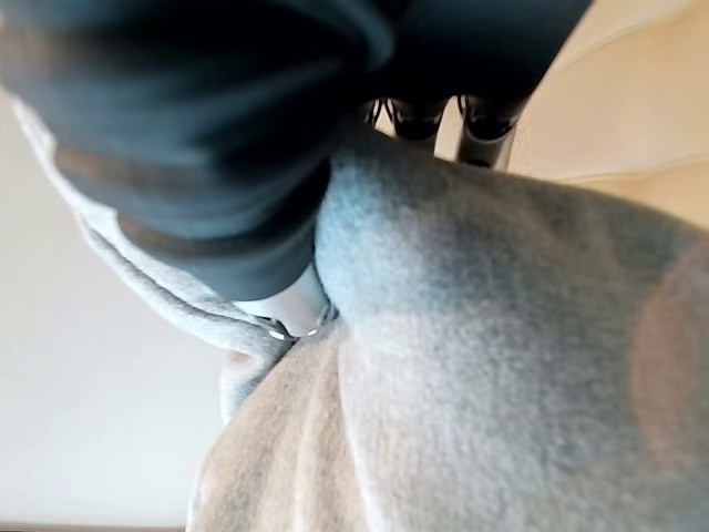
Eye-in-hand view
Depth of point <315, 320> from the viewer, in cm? 10.3 centimeters
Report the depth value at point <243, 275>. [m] 0.079 meters
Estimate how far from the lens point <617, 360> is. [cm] 7.5 centimeters
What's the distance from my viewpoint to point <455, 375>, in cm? 7.7 centimeters
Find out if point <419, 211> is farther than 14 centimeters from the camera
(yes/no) no
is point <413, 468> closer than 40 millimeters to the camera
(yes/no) no
